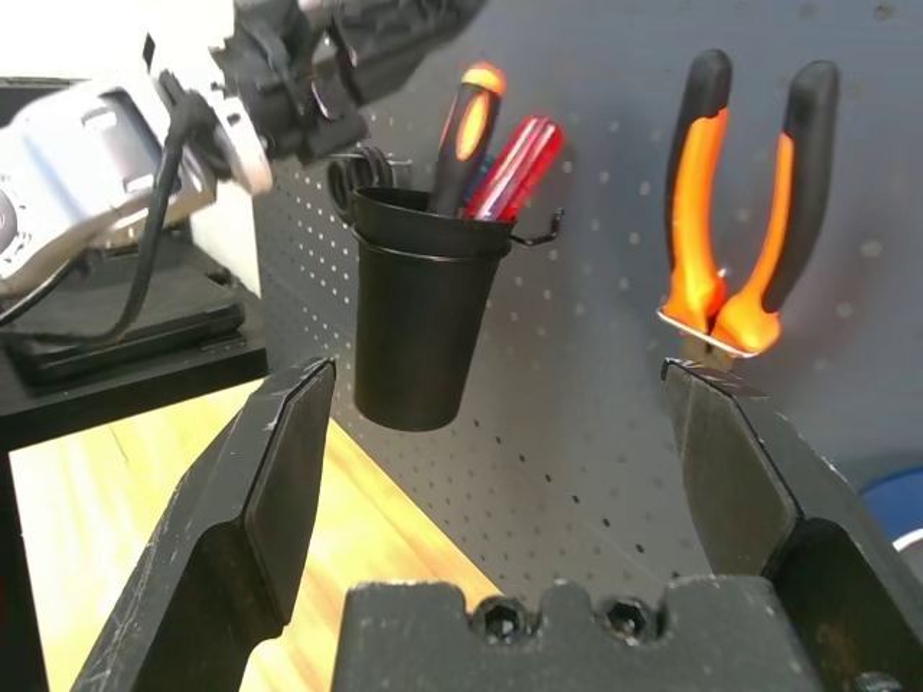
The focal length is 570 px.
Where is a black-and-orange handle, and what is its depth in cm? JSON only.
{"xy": [466, 133], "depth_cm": 25.7}
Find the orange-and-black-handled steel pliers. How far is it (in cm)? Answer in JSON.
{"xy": [742, 325], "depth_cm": 21.6}
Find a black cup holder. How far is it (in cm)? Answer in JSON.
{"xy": [427, 265], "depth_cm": 26.8}
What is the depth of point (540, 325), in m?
0.350
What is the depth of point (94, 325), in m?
0.898
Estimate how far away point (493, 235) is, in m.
0.273
